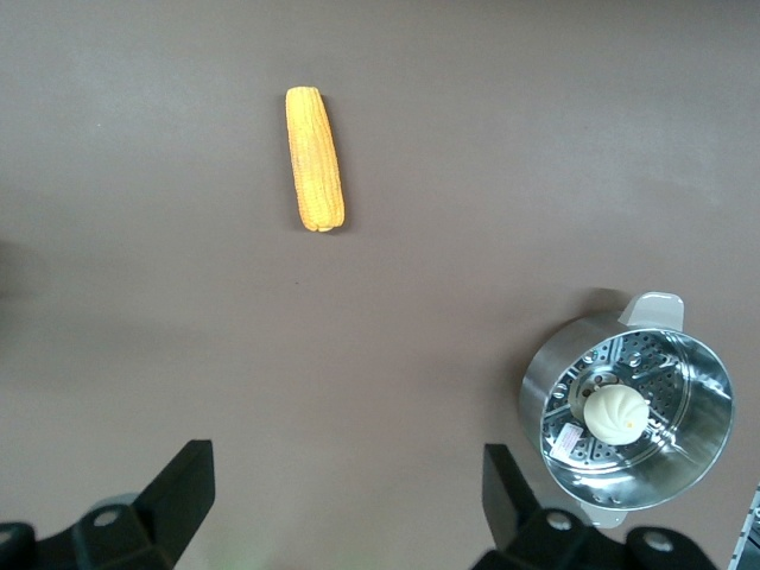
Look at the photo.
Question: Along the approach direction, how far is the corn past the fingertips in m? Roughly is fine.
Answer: about 0.35 m

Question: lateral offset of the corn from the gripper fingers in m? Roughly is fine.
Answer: left by 0.06 m

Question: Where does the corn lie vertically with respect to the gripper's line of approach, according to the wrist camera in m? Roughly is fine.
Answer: up by 0.18 m

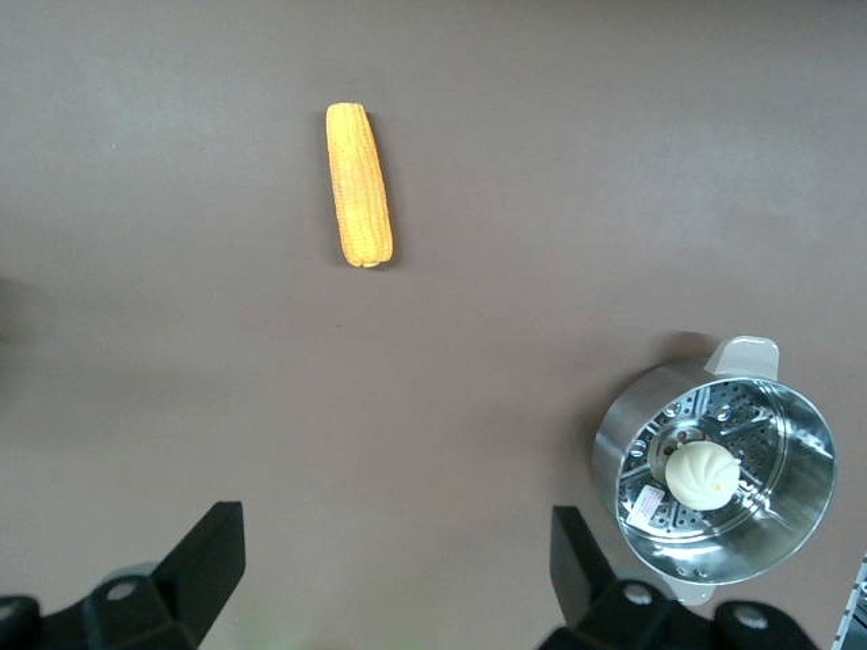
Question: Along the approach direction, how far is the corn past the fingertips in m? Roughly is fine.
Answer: about 0.35 m

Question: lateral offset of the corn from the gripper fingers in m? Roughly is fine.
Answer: left by 0.06 m

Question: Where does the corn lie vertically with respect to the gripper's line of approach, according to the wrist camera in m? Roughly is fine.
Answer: up by 0.17 m

